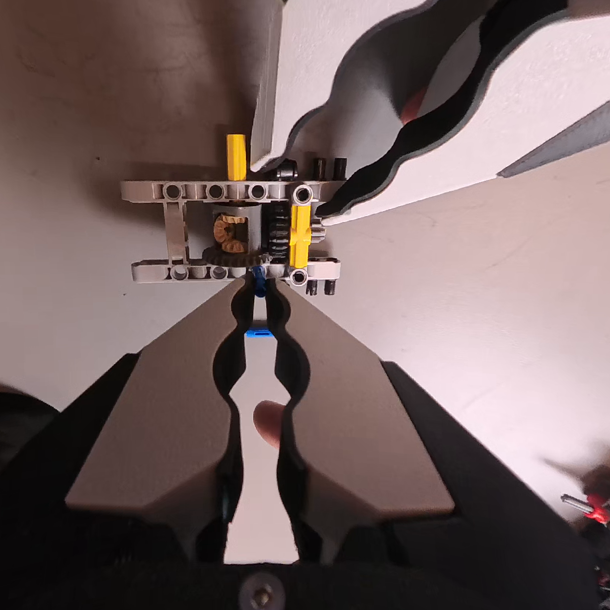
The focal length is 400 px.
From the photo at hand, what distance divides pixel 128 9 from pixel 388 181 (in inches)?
4.55

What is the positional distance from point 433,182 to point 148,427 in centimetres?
10.5

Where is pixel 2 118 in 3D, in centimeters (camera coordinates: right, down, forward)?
(-12.7, -7.8, 15.8)

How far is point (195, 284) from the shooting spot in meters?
0.187

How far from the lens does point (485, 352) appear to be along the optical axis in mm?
199

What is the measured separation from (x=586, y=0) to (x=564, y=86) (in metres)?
0.015

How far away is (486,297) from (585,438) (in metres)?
0.099

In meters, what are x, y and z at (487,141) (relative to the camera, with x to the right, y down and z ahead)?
(0.047, -0.042, 0.112)

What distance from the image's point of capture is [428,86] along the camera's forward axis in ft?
0.499

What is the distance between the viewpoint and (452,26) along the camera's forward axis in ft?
0.487

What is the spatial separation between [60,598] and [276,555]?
253mm

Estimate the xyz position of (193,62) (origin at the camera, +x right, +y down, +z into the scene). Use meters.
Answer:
(-0.043, -0.092, 0.152)

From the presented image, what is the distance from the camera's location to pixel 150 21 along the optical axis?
14.6cm

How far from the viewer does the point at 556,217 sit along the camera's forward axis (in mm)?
174

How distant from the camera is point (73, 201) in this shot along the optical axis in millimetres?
171

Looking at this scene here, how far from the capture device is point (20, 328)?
0.645ft

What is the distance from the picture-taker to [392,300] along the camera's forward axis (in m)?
0.189
